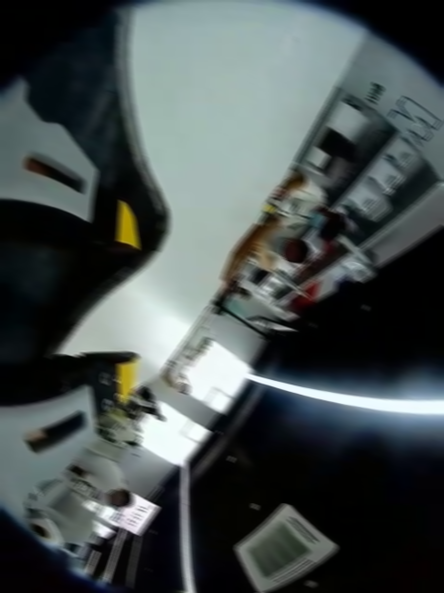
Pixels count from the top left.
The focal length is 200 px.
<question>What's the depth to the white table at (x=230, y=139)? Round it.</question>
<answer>19cm</answer>
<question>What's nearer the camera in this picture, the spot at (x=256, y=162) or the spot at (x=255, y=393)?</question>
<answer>the spot at (x=256, y=162)</answer>
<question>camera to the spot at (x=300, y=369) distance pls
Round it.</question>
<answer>343cm</answer>
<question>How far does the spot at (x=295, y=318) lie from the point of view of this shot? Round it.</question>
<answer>484cm</answer>
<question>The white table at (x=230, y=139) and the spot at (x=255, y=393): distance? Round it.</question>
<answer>497cm</answer>
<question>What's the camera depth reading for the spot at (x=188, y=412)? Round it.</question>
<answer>484cm</answer>
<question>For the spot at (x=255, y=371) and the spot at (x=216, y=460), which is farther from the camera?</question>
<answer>the spot at (x=255, y=371)</answer>
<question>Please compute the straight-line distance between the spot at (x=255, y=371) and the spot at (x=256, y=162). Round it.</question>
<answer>539cm</answer>
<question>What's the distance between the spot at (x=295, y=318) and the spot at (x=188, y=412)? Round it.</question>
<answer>393cm</answer>
